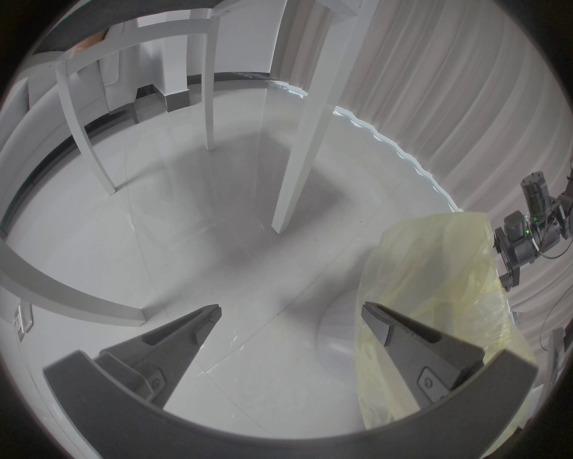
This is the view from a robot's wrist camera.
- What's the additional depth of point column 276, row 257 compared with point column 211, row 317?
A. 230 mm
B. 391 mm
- A
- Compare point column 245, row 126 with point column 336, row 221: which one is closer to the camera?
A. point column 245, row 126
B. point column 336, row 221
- B
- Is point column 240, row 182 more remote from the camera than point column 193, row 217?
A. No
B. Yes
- B
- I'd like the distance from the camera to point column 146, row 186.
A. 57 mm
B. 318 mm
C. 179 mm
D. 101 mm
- B
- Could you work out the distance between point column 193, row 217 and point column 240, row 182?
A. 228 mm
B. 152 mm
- B
